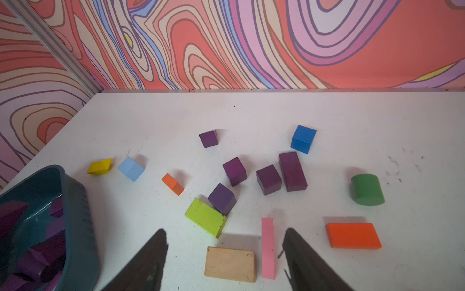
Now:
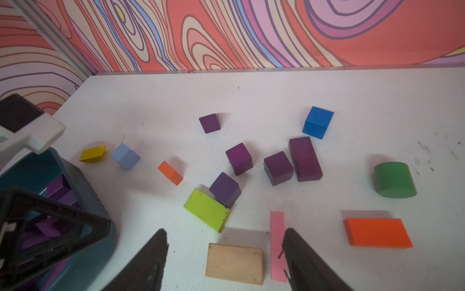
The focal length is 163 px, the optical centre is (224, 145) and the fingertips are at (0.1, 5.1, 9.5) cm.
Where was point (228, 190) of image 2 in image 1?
[224, 200]
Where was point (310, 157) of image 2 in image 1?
[297, 170]
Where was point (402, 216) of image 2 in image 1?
[374, 221]
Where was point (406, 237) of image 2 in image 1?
[376, 239]
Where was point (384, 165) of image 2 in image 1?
[359, 177]
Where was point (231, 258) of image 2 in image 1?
[227, 259]
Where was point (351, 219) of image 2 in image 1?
[331, 224]
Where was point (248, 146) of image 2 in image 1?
[242, 160]
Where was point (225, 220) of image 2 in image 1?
[222, 226]
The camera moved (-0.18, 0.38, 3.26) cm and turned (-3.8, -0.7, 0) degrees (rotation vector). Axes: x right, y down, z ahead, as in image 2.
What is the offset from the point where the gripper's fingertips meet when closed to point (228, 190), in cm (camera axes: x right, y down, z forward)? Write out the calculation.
In image 1: (224, 200)
Lens distortion: small
With the camera's turn undone = (224, 200) rotated by (3.8, 0.7, 0) degrees = (226, 188)
Disparity in x = 226 - 228 = -2 px, too small to triangulate
Depth by eye: about 21.6 cm
Right of the camera: about 0.5 cm
Down from the camera: about 5.6 cm
From the fingertips = (right, down, depth) - fingertips = (0.5, 5.6, 21.6) - (0.1, 5.1, 9.5) = (0.4, 0.5, 12.1) cm
Is that point where the fingertips would close? no
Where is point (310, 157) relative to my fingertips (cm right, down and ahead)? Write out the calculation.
In image 1: (297, 170)
Lens distortion: small, but non-square pixels can throw off triangulation
Depth by eye: about 22.8 cm
Right of the camera = (x - centre x) * depth / focal length = (310 - 224) * 22.8 / 163 = 12.0 cm
Down from the camera = (y - centre y) * depth / focal length = (157 - 145) * 22.8 / 163 = 1.7 cm
From the fingertips = (right, down, depth) - fingertips = (12.0, 1.7, 22.8) - (0.1, 5.1, 9.5) = (11.9, -3.4, 13.3) cm
Is that point where the fingertips would close? no
